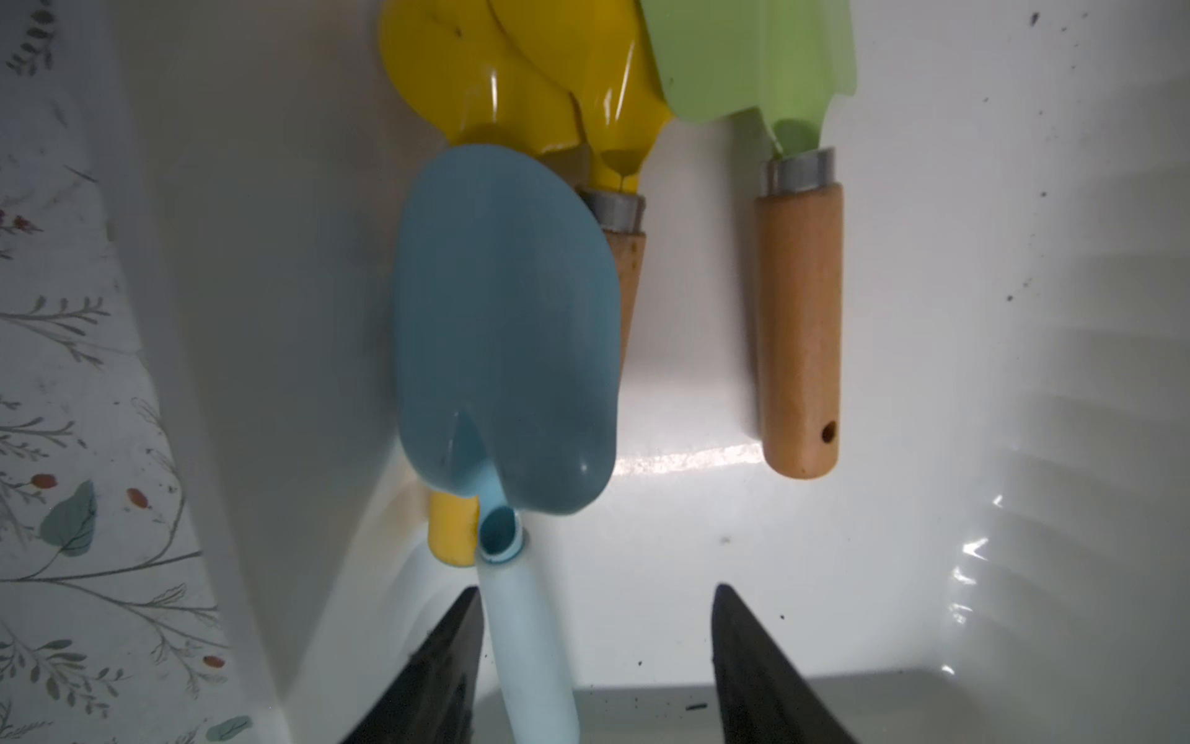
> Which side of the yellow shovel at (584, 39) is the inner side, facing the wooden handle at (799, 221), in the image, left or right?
right
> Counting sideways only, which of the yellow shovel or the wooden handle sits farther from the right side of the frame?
the yellow shovel
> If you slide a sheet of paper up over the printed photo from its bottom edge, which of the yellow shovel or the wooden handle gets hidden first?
the wooden handle
